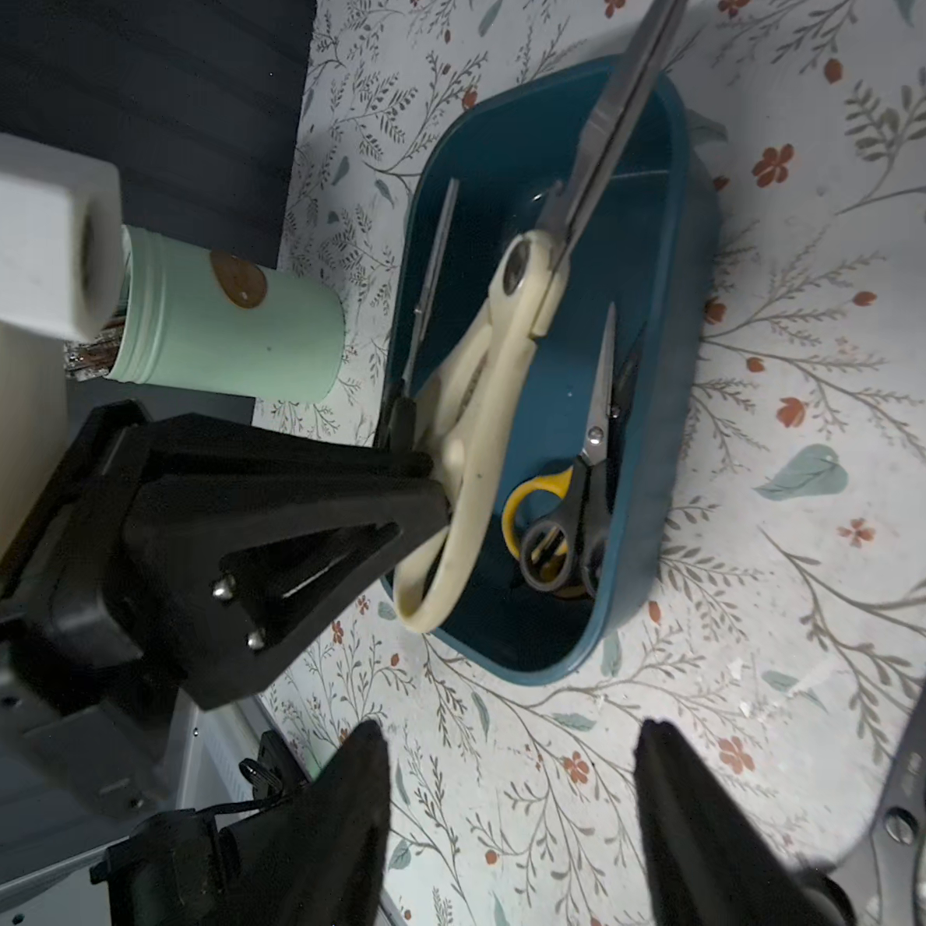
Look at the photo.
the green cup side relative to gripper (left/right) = Left
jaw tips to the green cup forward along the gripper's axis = 328 millimeters
